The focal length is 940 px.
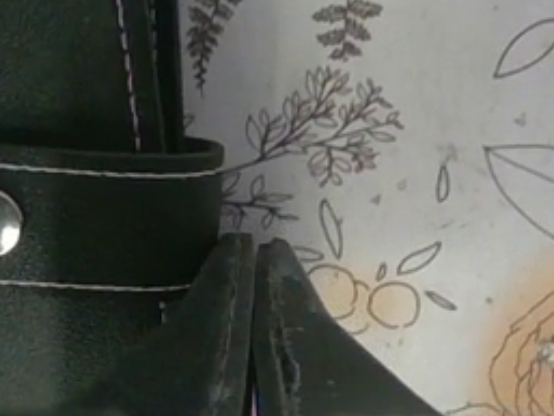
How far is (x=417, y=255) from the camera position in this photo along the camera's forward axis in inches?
5.92

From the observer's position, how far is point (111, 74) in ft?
0.433

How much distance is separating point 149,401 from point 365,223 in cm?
7.2

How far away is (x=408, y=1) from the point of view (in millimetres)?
139

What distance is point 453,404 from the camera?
15.7cm

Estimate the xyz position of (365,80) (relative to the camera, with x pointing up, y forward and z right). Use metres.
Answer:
(0.020, 0.143, 0.014)

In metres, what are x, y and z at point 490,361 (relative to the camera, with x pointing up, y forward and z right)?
(-0.025, 0.154, 0.035)

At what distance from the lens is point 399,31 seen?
5.53 inches

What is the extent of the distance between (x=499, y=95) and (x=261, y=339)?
0.060 meters

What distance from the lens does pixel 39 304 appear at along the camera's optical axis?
14.1 cm

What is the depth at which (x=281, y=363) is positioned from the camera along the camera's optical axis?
9.4cm

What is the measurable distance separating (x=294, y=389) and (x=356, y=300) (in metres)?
0.067

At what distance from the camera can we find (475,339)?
0.153 m

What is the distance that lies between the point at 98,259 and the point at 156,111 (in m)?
0.023

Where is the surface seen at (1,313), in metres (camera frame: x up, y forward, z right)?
(-0.016, 0.143, -0.042)

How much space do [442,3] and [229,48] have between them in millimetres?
33

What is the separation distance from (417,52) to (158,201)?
45 millimetres

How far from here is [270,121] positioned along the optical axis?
0.147 metres
